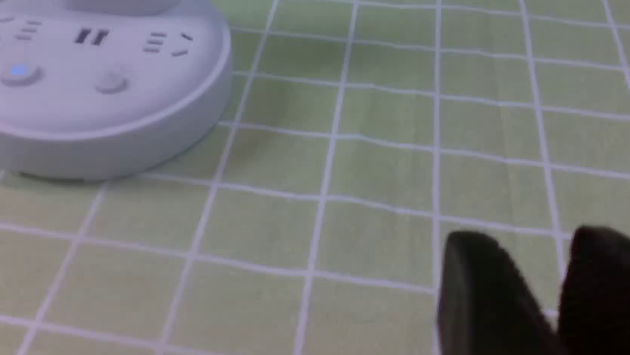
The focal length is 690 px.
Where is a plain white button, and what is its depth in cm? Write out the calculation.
Pixel: (21, 73)
Endpoints: (0, 76), (42, 72)
Size in pixels = sqrt((42 - 0)**2 + (76 - 72)**2) = 42 px
True size ~ 1.8 cm
Distance from the camera = focal length * true size / size in pixels = 690 * 1.8 / 42 = 29.6 cm
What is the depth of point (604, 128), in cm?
32.8
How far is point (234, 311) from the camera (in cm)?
25.4
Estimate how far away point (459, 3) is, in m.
0.409
